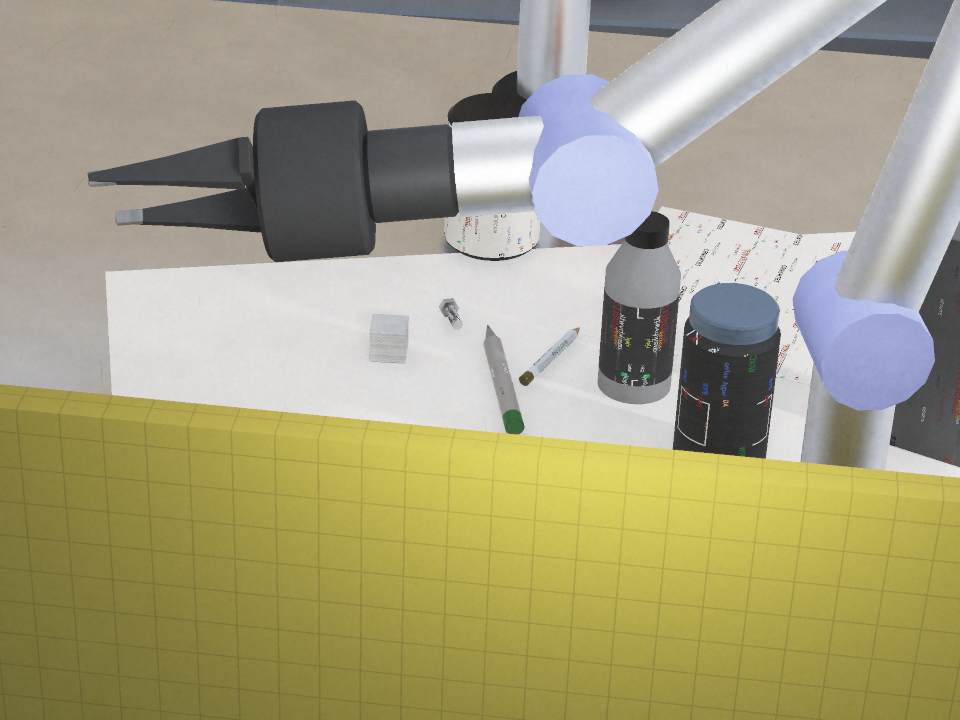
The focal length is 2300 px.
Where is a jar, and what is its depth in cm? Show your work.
Position in the image: (728, 371)
Edges: (681, 364), (775, 373)
Size in the image = sqrt((775 - 681)^2 + (373 - 364)^2) = 94 px
True size: about 6.0 cm
Distance = focal length * true size / size in the image = 2300 * 6.0 / 94 = 146.8 cm
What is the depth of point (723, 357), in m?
1.460
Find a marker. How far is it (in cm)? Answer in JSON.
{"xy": [503, 383], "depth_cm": 159.3}
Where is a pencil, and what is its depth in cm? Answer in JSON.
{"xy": [548, 357], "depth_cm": 163.4}
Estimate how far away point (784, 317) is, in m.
1.704
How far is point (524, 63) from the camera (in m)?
1.905
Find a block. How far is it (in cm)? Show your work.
Position in the image: (388, 338)
Edges: (387, 362), (390, 315)
Size in the image = sqrt((390 - 387)^2 + (362 - 315)^2) = 47 px
True size: about 3.3 cm
Distance = focal length * true size / size in the image = 2300 * 3.3 / 47 = 161.5 cm
